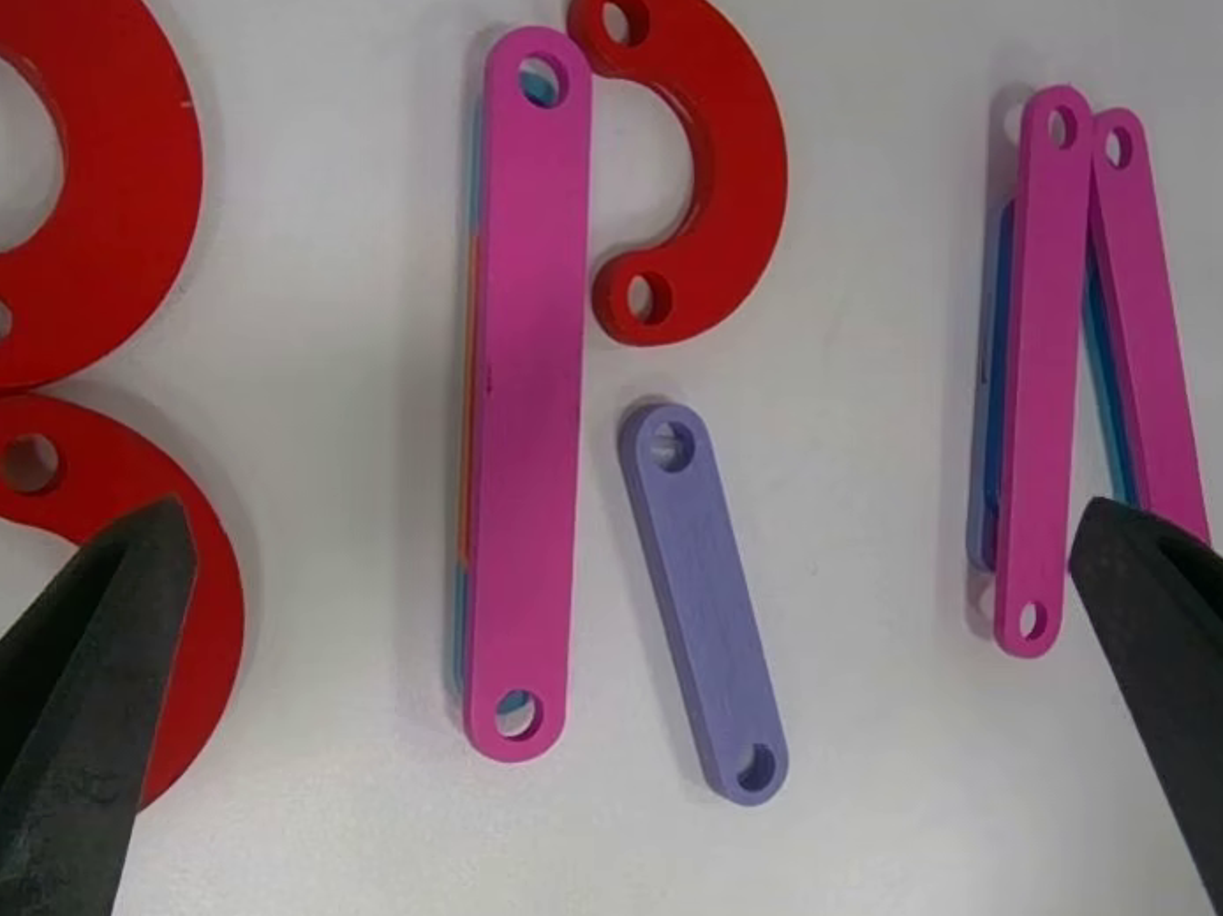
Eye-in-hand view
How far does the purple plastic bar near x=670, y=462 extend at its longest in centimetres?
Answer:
~8.6 cm.
